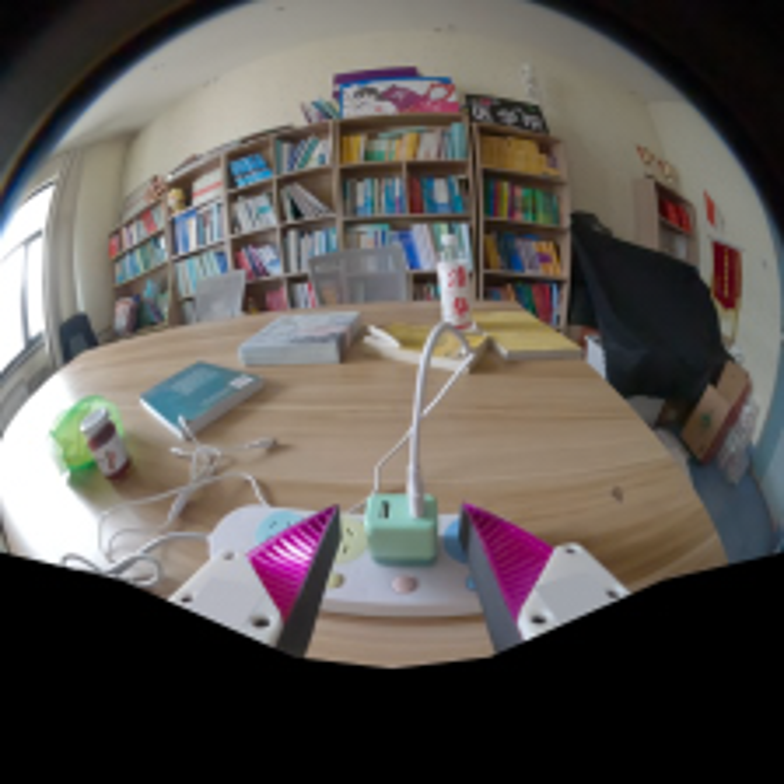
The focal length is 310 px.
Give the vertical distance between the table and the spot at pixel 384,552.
0.051m.
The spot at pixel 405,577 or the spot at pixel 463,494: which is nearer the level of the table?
The spot at pixel 463,494.
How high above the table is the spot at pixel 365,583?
0.031m.
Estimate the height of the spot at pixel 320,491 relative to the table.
0.000m.
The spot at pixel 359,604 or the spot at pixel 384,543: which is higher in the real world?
The spot at pixel 384,543.
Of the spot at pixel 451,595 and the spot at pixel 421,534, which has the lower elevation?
The spot at pixel 451,595.
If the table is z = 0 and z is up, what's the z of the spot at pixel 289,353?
0.023m.
